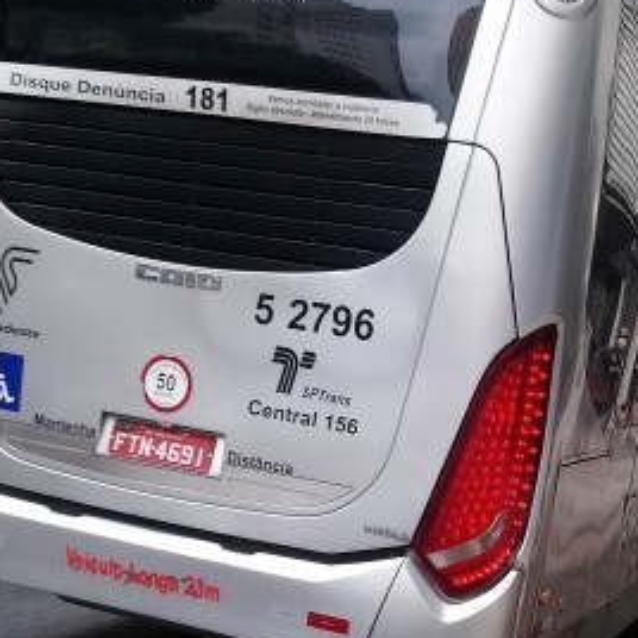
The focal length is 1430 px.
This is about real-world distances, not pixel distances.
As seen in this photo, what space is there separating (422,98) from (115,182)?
115 centimetres

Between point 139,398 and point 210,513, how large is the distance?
0.46 metres

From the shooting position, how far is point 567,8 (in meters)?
4.49

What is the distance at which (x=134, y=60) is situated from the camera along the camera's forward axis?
16.5ft

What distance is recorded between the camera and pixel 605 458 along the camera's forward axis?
17.4ft

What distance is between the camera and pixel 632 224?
514cm

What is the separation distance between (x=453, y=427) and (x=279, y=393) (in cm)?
60

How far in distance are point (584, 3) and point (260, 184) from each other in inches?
47.9

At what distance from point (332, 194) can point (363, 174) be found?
0.40ft

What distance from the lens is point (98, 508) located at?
16.4 ft

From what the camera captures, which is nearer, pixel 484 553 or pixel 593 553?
pixel 484 553

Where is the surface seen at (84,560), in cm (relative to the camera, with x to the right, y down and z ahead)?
(-79, 82, 498)

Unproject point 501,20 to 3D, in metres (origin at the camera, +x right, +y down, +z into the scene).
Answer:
(0.58, -0.96, 4.52)

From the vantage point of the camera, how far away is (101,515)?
501cm

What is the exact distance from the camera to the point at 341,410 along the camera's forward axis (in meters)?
4.57

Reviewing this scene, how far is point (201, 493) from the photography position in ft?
15.7

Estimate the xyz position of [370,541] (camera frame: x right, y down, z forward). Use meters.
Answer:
(0.16, 0.70, 4.55)

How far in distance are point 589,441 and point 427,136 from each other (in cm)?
126

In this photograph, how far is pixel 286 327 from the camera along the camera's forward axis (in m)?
4.67
